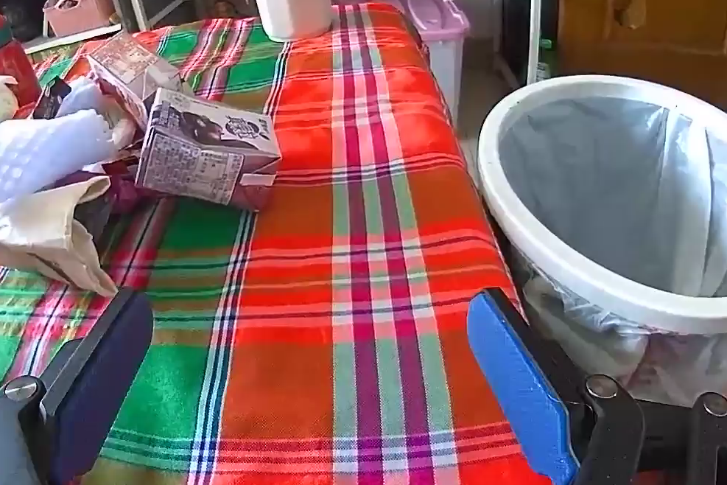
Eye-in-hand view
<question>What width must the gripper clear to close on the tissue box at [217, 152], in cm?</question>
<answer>The tissue box at [217, 152]: about 6.9cm.</answer>
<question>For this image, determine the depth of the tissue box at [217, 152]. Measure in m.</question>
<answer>0.218m, roughly.</answer>
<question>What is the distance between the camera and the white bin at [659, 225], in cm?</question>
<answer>Maybe 29.6cm.</answer>
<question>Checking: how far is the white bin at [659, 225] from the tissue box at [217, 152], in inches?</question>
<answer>The distance is about 14.0in.</answer>
